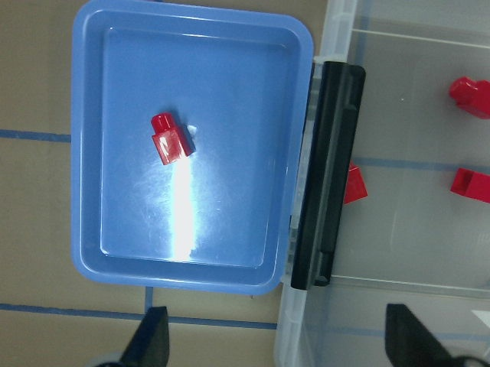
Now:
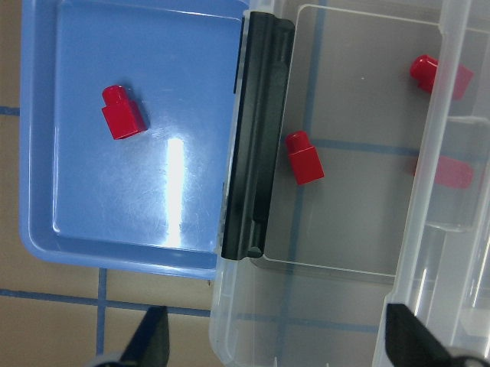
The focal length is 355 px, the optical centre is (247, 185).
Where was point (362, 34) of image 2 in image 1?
[401, 56]
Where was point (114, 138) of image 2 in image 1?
[163, 163]
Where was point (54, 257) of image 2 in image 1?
[105, 277]
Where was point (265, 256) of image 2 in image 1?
hidden
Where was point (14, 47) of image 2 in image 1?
[60, 75]
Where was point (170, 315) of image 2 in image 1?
[215, 328]
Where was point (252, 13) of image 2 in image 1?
[326, 62]
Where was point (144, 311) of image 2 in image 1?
[189, 324]
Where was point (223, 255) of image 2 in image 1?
[292, 285]
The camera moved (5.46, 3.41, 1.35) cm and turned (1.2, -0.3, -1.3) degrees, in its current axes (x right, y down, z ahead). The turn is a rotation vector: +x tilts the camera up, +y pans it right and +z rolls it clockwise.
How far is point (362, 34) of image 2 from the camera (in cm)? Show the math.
Same point in image 1: (401, 56)
Lens distortion: small
Without the rotation = (401, 56) rotated by (-1.2, 0.3, 1.3) degrees = (405, 68)
Disparity in x = 405 − 362 = 43 px
Pixels from centre = 405 − 247 = 158 px
Depth = (focal length × move right − pixels from centre × move ahead) / disparity = (355 × 5.46 − 158 × 1.35) / 43 = (1938.3 − 213.3) / 43 = 1725 / 43 = 40.1 cm
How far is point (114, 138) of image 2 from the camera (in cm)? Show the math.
Same point in image 1: (163, 163)
Lens distortion: small
Without the rotation = (163, 163) rotated by (-1.2, 0.3, 1.3) degrees = (165, 169)
Disparity in x = 165 − 114 = 51 px
Pixels from centre = 165 − 247 = -82 px
Depth = (focal length × move right − pixels from centre × move ahead) / disparity = (355 × 5.46 − (-82) × 1.35) / 51 = (1938.3 − (-110.7)) / 51 = 2049 / 51 = 40.2 cm
